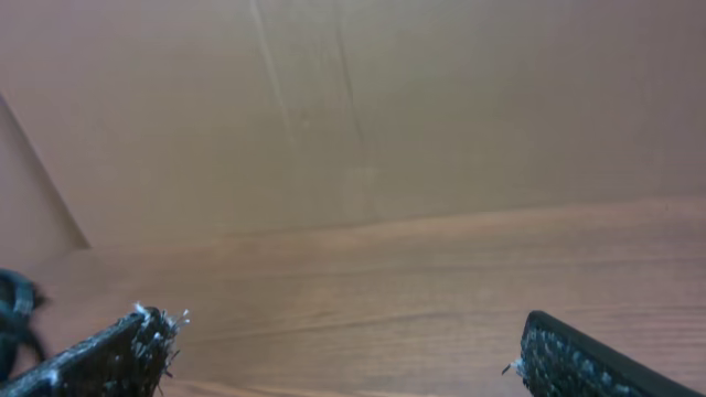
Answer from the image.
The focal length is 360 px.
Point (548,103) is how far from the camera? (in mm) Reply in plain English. Looks like 558 millimetres.
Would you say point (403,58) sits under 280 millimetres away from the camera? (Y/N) N.
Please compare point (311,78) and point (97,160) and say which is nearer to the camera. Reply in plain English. Point (311,78) is in front.
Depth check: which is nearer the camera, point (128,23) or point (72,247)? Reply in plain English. Point (128,23).
